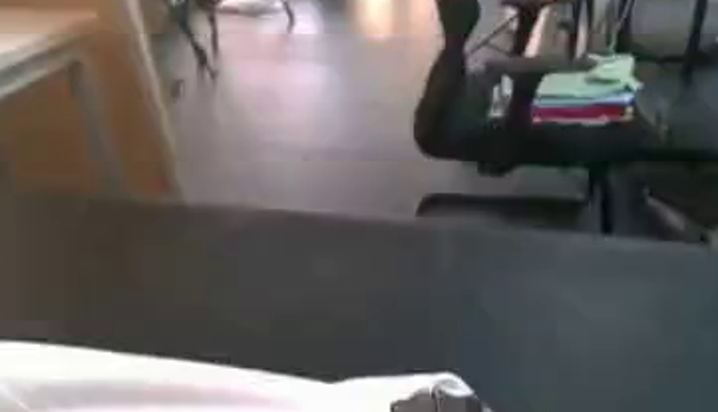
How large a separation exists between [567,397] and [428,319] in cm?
10.1

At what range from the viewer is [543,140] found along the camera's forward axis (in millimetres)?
1457

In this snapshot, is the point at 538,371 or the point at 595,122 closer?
the point at 538,371

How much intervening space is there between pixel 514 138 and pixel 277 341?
45.93 inches

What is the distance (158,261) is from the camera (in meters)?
0.490

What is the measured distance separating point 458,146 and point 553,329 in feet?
3.887

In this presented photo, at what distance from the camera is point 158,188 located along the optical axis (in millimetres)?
1348

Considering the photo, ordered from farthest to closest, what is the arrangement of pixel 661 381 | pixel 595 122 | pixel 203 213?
pixel 595 122 > pixel 203 213 > pixel 661 381

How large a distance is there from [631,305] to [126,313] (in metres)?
0.332

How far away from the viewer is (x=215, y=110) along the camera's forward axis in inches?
121.55

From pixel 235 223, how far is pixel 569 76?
107.6cm

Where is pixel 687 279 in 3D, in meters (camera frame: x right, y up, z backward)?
(0.223, -0.050, -0.423)

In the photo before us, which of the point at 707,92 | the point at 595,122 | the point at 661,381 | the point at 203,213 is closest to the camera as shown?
the point at 661,381

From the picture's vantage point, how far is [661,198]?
2.016 m

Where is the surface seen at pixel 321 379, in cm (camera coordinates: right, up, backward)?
(-2.1, -10.0, -37.1)

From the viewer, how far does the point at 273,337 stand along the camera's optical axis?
1.333 ft

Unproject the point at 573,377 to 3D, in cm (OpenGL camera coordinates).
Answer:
(12.3, -9.8, -35.8)

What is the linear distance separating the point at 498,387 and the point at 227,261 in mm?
224

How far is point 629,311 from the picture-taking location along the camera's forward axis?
1.315 feet

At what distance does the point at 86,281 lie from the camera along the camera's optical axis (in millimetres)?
474

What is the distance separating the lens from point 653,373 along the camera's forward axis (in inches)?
13.95

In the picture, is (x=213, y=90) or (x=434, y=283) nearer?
(x=434, y=283)
